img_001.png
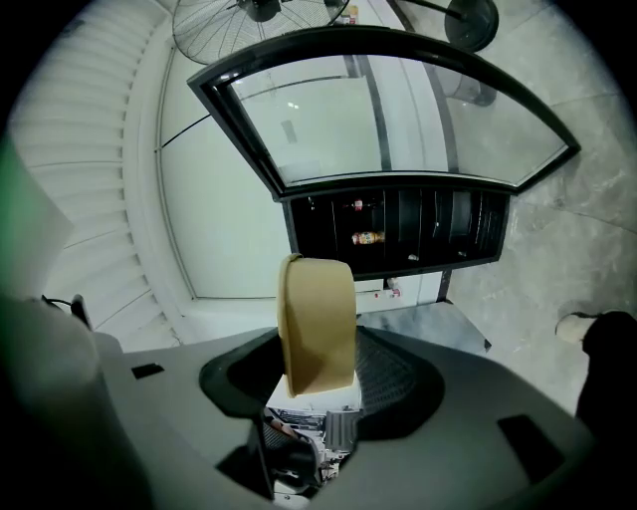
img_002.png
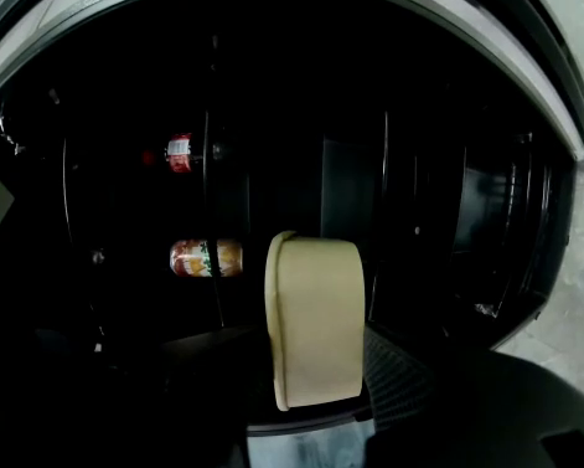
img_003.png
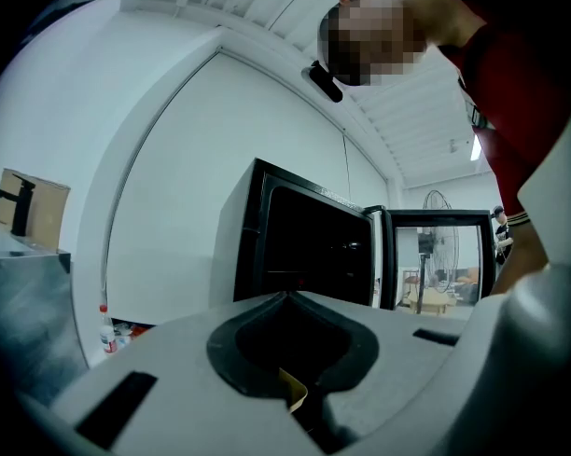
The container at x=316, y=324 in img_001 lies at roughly 8.4 cm from the camera.
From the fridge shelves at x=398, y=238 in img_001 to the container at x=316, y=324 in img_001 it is 88.0 cm.
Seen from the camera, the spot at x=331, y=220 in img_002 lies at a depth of 38.9 cm.
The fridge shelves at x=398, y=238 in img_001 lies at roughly 82.3 cm from the camera.
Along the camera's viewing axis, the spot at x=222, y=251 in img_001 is 128.2 cm out.
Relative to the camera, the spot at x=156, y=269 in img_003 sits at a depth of 48.6 cm.
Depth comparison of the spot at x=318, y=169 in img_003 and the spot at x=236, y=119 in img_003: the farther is the spot at x=318, y=169 in img_003.
